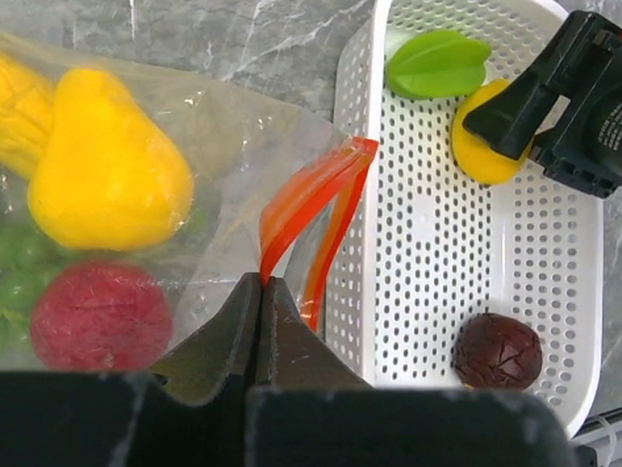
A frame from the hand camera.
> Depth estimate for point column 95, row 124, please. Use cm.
24.5
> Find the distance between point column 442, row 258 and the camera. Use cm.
45.5
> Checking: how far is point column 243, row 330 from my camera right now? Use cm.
10.0
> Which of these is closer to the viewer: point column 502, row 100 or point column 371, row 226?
point column 371, row 226
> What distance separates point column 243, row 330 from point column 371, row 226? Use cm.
22.4
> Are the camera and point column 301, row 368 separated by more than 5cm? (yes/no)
yes
